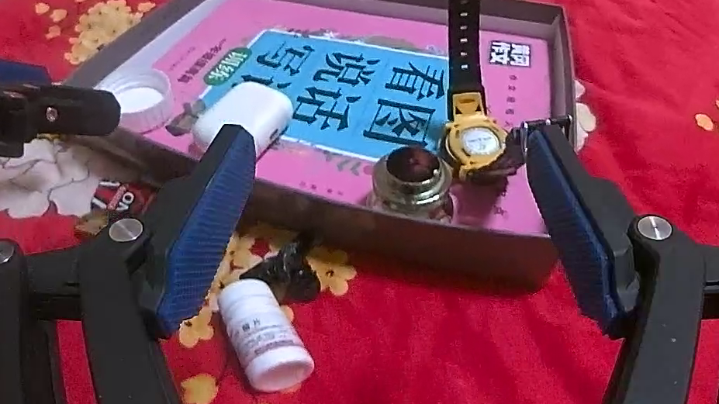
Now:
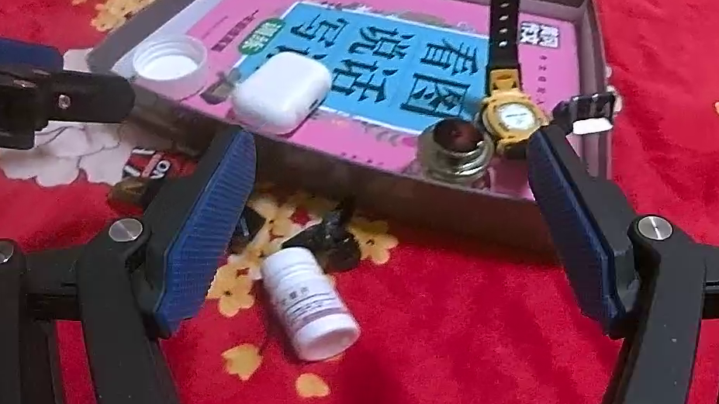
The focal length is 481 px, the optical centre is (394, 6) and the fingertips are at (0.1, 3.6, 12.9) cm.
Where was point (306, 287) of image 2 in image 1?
[259, 319]
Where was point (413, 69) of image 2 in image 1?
[377, 95]
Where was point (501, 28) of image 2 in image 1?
[461, 50]
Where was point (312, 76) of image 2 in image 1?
[273, 106]
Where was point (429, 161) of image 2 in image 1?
[384, 192]
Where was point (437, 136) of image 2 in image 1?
[390, 166]
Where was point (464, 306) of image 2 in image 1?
[425, 337]
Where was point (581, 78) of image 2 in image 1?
[552, 98]
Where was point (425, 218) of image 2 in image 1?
[383, 249]
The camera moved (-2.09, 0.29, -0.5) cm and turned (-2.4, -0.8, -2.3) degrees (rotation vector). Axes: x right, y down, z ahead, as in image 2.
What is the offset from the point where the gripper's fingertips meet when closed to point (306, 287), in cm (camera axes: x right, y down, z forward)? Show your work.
Match in image 1: (259, 319)
Lens distortion: too large to triangulate
Depth ≈ 16.3 cm
Right of the camera ≈ -3.4 cm
Down from the camera ≈ 11.1 cm
Offset = (right, down, depth) - fingertips = (-3.4, 11.1, 16.3) - (0.1, 3.6, 12.9) = (-3.5, 7.5, 3.4) cm
Is that point where the fingertips would close? no
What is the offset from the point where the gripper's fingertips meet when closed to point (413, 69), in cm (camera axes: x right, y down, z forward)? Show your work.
Match in image 1: (377, 95)
Lens distortion: small
With the camera's turn undone = (377, 95) rotated by (2.4, 0.8, 2.3) degrees = (381, 74)
Parallax in x = 381 - 413 = -32 px
Pixels from centre = 381 - 394 = -13 px
Depth = (focal length × move right - pixels from centre × move ahead) / parallax = (481 × (-2.09) - (-13) × (-0.5)) / (-32) = (-1005.29 - 6.5) / (-32) = -1011.79 / (-32) = 31.6 cm
Right of the camera = (x - centre x) × depth / focal length = (413 - 394) × 31.6 / 481 = 1.2 cm
Down from the camera = (y - centre y) × depth / focal length = (69 - 6) × 31.6 / 481 = 4.1 cm
Offset = (right, down, depth) - fingertips = (1.2, 4.1, 31.6) - (0.1, 3.6, 12.9) = (1.1, 0.5, 18.7) cm
Is that point where the fingertips would close? no
